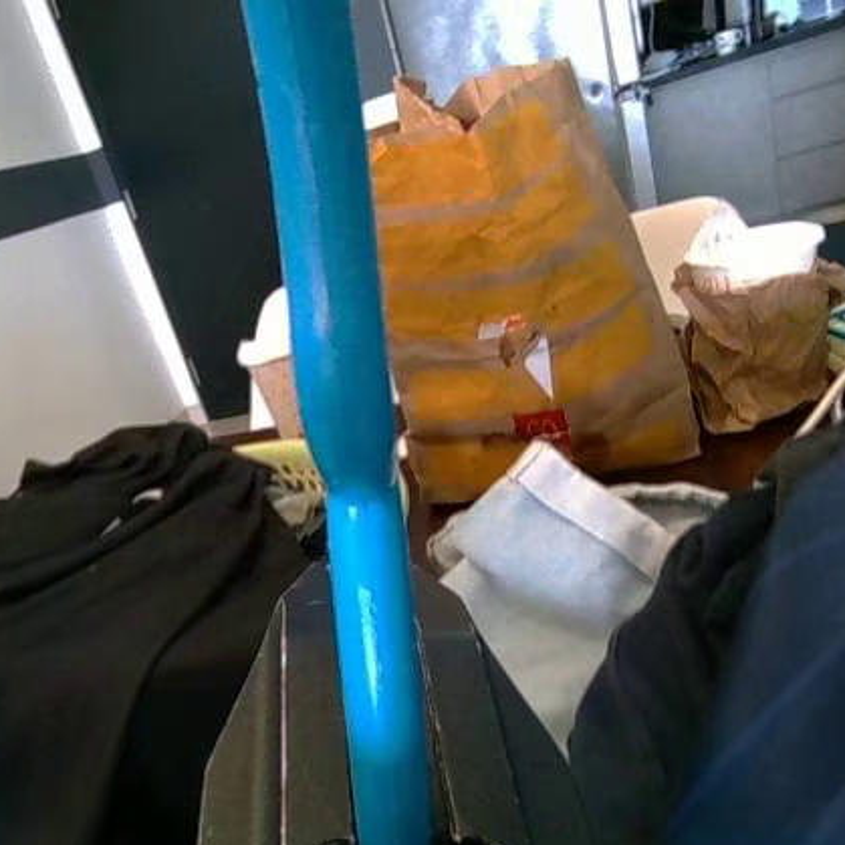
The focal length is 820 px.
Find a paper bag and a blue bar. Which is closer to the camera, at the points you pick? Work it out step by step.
Paper bag: at (759, 337), depth ≈ 53.7 cm
Blue bar: at (309, 152), depth ≈ 6.4 cm
Comparison: 6.4 < 53.7
Closer to the camera: blue bar
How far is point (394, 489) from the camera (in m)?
0.068
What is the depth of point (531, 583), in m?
0.386
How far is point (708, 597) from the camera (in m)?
0.252
